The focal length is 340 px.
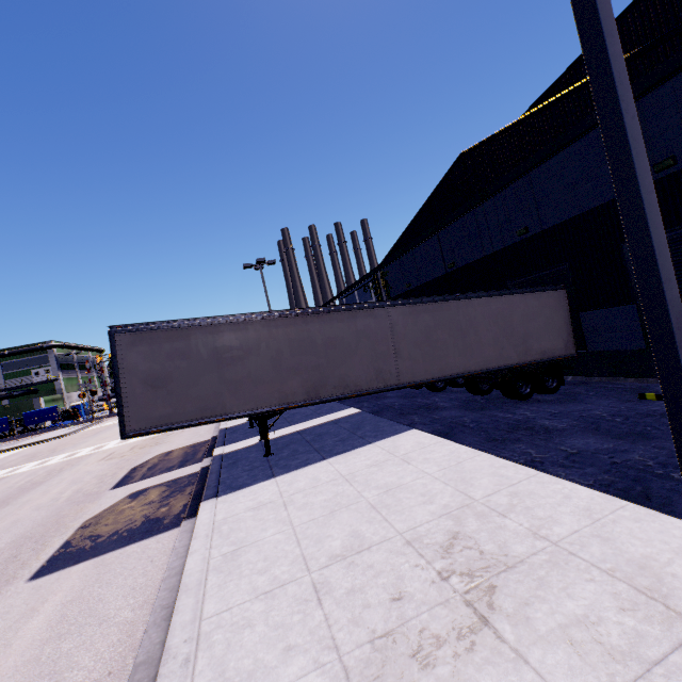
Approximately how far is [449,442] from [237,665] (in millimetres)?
5488

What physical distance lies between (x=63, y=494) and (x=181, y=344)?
769 cm

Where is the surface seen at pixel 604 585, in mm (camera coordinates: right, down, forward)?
(2361, 2189, 3053)

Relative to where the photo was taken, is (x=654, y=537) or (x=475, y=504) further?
(x=475, y=504)

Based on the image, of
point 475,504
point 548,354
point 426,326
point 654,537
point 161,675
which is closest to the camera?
point 161,675

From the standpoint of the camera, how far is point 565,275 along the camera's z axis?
13406mm

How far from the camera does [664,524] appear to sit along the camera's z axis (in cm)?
361

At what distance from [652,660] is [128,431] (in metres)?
9.64

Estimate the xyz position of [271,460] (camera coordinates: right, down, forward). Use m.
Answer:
(-1.86, 3.19, 9.07)

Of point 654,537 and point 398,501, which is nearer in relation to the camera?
point 654,537

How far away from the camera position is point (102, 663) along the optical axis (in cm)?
383

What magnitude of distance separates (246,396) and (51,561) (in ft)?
16.2

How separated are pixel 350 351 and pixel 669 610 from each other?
8.21 m

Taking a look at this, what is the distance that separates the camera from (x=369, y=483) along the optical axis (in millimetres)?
6301

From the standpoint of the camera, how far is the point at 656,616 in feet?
8.77

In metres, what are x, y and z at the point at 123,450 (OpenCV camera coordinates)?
(-11.33, 5.68, 17.73)

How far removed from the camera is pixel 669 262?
2727mm

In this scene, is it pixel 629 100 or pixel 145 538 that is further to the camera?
pixel 145 538

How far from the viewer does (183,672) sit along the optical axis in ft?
10.2

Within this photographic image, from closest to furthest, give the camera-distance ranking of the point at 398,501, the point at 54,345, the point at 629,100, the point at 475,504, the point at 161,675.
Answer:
the point at 629,100
the point at 161,675
the point at 475,504
the point at 398,501
the point at 54,345

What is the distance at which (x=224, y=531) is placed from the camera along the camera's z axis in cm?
572

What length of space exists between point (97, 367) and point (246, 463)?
171ft

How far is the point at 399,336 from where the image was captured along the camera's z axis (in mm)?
10883
